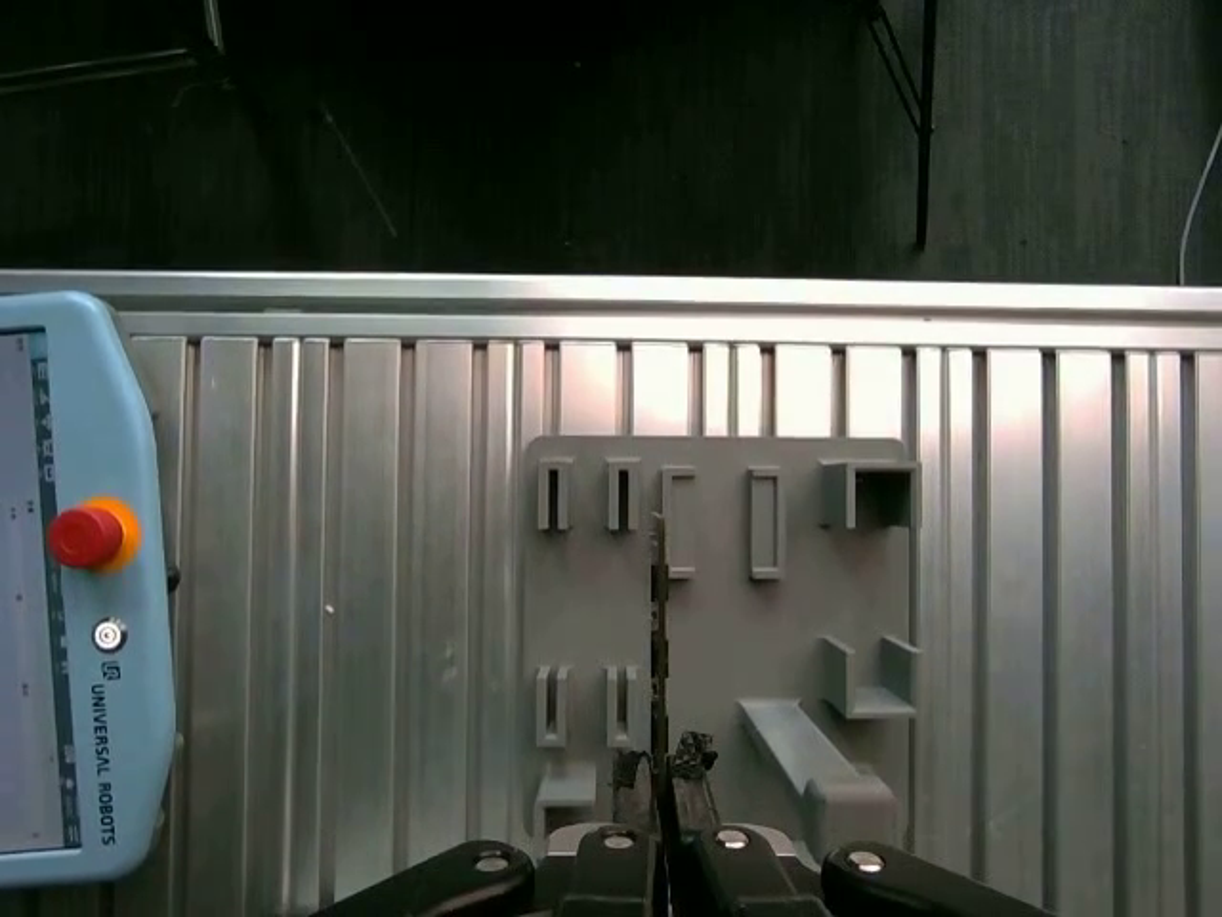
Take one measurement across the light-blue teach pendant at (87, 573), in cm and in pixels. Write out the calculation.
Real size ~ 29.0 cm
Opposite edges: (87, 295), (87, 881)
Apparent size = 881 - 295 = 586 px
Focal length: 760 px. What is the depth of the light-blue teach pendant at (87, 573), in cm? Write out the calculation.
Depth = focal length * real size / apparent size = 760 * 29.0 / 586 = 37.6 cm
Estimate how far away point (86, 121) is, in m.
1.246
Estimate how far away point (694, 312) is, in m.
0.420
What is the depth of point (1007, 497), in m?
0.417
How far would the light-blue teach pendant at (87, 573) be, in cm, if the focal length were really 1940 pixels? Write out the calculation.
Depth = focal length * real size / apparent size = 1940 * 29.0 / 586 = 96.0 cm
